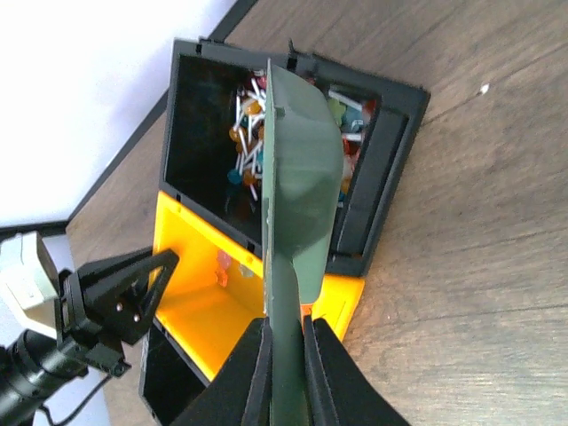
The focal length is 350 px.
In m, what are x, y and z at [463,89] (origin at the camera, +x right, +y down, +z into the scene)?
(0.106, -0.072, 0.201)

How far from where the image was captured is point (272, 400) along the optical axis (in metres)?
0.069

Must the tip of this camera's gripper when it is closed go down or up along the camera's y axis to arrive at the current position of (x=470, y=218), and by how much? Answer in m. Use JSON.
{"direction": "up", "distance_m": 0.031}

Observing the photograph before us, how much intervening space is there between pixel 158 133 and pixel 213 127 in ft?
0.568

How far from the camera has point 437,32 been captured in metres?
0.207

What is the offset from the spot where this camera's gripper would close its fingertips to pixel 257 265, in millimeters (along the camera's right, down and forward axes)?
(-17, -2, 120)

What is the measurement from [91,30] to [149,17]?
53mm

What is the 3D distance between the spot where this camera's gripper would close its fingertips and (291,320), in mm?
11

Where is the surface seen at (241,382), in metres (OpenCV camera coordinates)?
(-0.007, 0.030, 0.061)

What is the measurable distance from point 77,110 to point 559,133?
46.8 cm

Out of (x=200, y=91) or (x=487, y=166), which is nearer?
(x=487, y=166)

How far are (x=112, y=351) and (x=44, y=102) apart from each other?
0.951 feet

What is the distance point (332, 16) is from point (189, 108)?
0.431 ft

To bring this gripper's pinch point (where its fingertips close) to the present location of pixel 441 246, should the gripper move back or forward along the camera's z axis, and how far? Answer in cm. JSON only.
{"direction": "forward", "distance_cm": 12.4}

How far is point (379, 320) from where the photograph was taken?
25.5cm

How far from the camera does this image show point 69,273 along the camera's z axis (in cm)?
32.2

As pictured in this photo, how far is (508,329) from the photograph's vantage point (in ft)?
0.650

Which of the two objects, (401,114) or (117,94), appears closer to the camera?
(401,114)

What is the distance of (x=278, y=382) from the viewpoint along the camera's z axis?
0.072 m

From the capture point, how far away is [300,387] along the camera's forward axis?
0.073 meters

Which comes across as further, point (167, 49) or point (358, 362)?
point (167, 49)

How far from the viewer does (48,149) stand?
0.480 metres

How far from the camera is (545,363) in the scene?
18.8 cm

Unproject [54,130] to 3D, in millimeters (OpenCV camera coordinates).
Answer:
(-294, -106, 443)

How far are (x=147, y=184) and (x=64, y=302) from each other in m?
0.226

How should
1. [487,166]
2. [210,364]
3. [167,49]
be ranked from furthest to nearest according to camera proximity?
[167,49] > [210,364] > [487,166]

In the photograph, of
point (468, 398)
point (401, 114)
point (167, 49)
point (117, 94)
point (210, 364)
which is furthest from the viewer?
point (117, 94)
